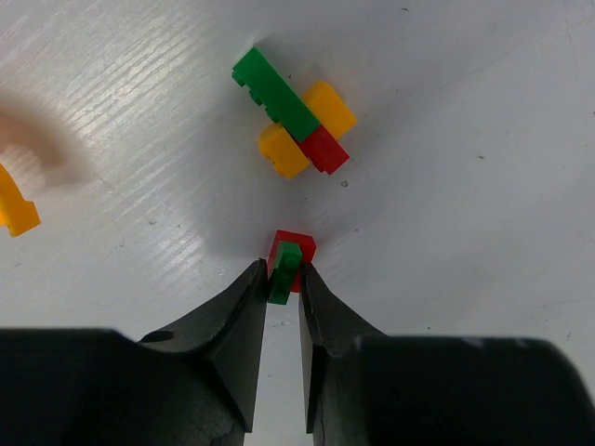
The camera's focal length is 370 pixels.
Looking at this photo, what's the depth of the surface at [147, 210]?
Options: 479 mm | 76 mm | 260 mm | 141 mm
141 mm
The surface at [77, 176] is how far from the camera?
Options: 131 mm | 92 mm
131 mm
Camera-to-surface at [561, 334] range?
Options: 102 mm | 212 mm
212 mm
